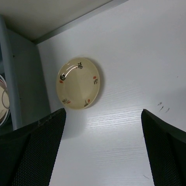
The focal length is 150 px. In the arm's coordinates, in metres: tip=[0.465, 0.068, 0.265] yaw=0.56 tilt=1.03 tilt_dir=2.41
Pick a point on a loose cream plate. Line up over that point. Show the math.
Loose cream plate: at (78, 83)
Where the gripper would land: (149, 109)
Offset right in the picture ≈ -0.200 m
Offset up in the picture ≈ 0.077 m
Picture right, in the arm's axes = (cos(yaw), sin(yaw)) = (cos(0.56), sin(0.56)) = (0.847, 0.531)
Picture up, in the arm's axes = (-sin(yaw), cos(yaw)) = (-0.531, 0.847)
Move = offset right * picture right + offset up * picture up = -0.200 * (0.847, 0.531) + 0.077 * (-0.531, 0.847) = (-0.210, -0.041) m
New position = tip + move = (0.465, 0.068) + (-0.210, -0.041) = (0.255, 0.027) m
Length of the move = sqrt((-0.210)^2 + (-0.041)^2) = 0.214 m
Already lined up (within 0.02 m)? 0.214 >= 0.02, so no
